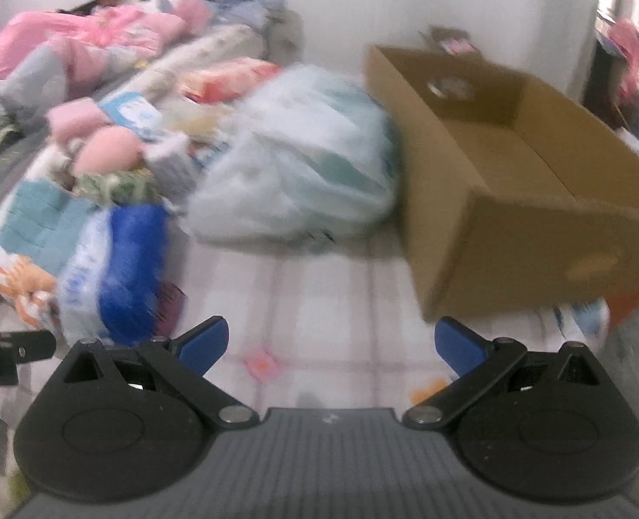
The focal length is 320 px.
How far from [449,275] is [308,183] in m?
0.119

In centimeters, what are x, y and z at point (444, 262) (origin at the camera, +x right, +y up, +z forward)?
(7.0, -0.2, 17.3)

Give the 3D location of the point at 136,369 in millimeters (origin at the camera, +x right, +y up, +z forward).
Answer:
(-51, -30, 75)

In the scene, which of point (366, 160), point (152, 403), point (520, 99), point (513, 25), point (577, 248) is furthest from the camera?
point (513, 25)

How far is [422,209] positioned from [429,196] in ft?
0.060

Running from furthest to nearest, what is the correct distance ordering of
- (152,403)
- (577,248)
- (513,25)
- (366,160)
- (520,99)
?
(513,25) > (520,99) > (366,160) > (577,248) > (152,403)

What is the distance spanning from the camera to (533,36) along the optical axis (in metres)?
1.045

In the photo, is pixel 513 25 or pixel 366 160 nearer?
pixel 366 160

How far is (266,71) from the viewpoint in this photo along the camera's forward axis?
1.637 feet

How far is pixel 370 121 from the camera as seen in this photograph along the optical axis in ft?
0.739

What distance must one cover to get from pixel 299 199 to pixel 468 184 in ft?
0.427

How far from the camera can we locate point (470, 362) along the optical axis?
9.2 cm

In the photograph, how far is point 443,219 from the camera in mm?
171

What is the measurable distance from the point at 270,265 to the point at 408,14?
80.59 inches

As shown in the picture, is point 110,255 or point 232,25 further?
point 232,25

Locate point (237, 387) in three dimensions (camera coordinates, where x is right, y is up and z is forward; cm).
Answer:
(-5.0, -7.8, 18.1)

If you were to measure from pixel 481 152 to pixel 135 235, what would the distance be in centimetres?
41.5

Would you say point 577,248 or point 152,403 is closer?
point 152,403

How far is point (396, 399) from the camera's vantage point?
17.5cm

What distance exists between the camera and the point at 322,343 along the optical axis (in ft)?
0.669

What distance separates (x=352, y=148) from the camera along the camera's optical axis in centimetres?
22.8

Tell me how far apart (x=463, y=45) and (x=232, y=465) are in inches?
86.49

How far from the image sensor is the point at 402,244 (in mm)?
263
